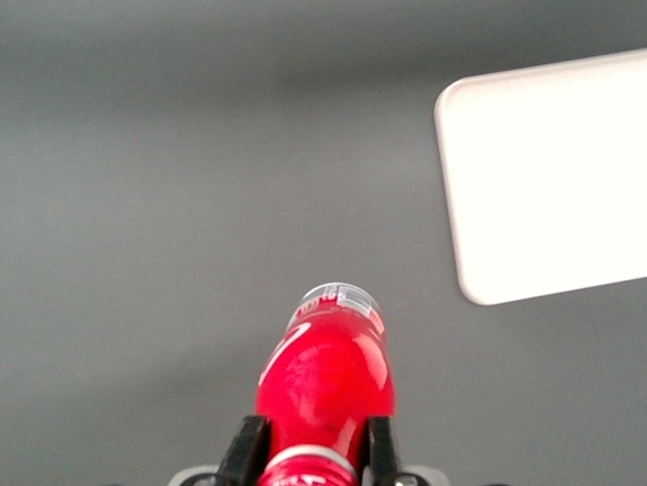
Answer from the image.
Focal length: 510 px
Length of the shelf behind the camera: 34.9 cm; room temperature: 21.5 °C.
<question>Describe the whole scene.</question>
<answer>A red bottle with white lettering is held between two black gripper fingers at the bottom of the view. To the right, a pale rectangular object with rounded corners is partly cut off by the edge of the photo. The background is a plain grey surface.</answer>
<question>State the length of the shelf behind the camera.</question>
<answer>The shelf behind the camera is 34.9 cm long.</answer>
<question>Which is more close to camera, the bottle at <325, 375> or the point at <591, 172>?</question>
<answer>The bottle at <325, 375></answer>
<question>How far is the point at <428, 32> away from the bottle at <325, 375>? Don't use digits.</question>
<answer>Twenty inches</answer>
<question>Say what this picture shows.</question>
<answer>A gripper is holding a red bottle above a plain grey surface, with a white, round-cornered flat object off to the right.</answer>
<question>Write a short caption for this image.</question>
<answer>Red bottle held in a gripper</answer>
